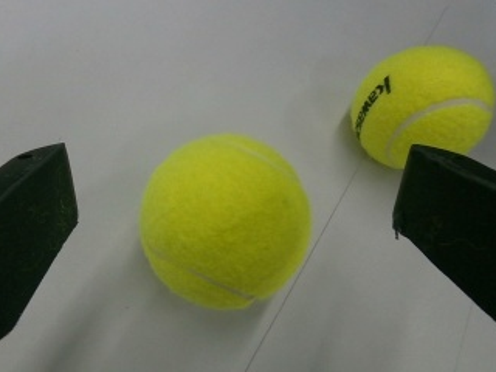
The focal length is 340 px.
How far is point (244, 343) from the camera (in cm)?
15.0
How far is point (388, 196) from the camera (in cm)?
20.1
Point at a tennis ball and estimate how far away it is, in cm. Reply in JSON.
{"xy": [227, 205], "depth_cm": 10.3}
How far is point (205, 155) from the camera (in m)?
0.113
